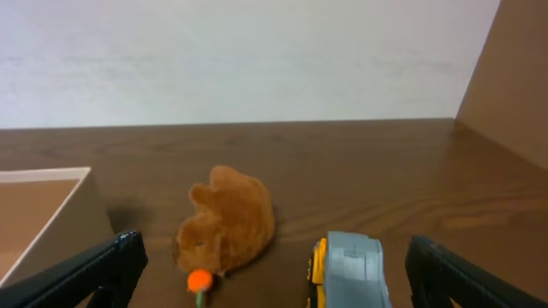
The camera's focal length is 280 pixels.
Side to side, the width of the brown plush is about 8.7 cm.
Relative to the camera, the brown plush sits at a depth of 26.3 cm.
